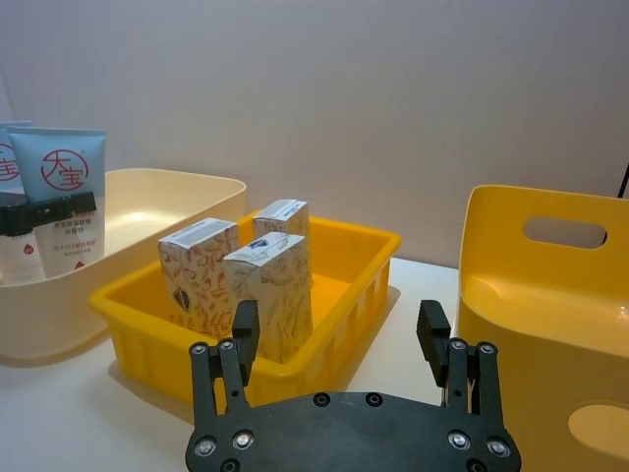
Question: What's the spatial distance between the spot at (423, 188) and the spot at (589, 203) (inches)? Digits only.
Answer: 6.8

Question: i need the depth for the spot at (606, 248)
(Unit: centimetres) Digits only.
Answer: 40.3

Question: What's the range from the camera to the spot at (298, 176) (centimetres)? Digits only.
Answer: 53.9

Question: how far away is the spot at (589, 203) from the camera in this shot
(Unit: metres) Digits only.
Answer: 0.400

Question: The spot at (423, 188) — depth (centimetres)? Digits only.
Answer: 47.9

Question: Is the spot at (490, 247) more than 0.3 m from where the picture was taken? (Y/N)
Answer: Y.

